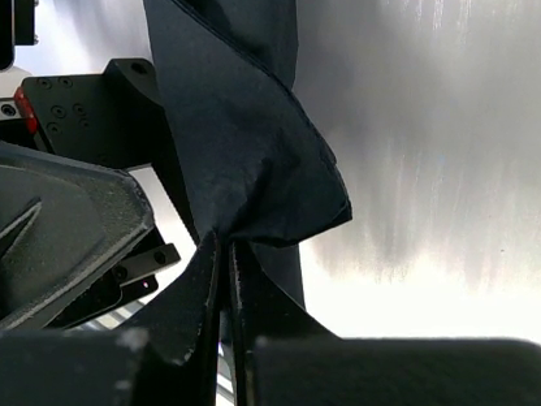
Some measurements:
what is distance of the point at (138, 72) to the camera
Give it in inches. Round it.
Maybe 9 in.
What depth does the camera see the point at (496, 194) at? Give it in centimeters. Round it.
It's about 16 cm away.
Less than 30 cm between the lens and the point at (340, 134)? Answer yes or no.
Yes.
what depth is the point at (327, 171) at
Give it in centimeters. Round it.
Looks like 14 cm.
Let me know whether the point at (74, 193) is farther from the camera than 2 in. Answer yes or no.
Yes.
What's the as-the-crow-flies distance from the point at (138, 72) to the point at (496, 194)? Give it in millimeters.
I'd say 158 mm.
